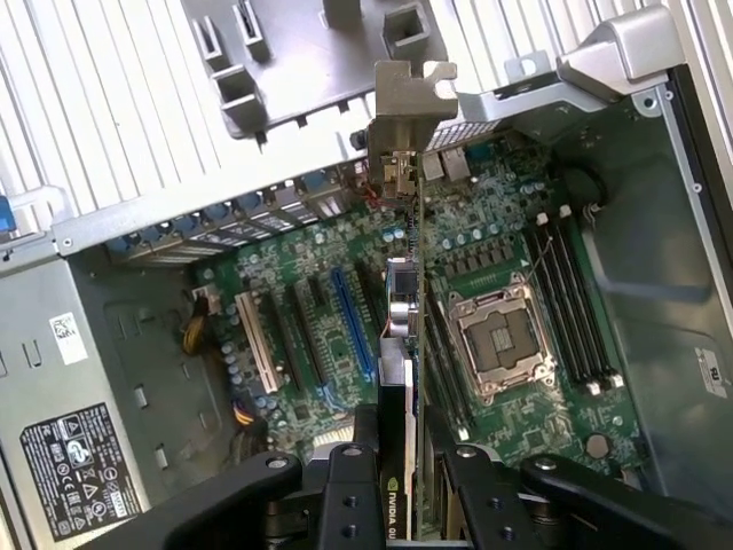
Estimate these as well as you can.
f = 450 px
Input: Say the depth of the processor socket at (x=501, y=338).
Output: About 15.0 inches
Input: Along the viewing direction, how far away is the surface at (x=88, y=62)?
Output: About 15.8 inches
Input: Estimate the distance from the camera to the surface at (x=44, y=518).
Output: About 9.6 inches
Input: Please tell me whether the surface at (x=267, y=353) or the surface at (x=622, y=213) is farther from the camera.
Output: The surface at (x=267, y=353)
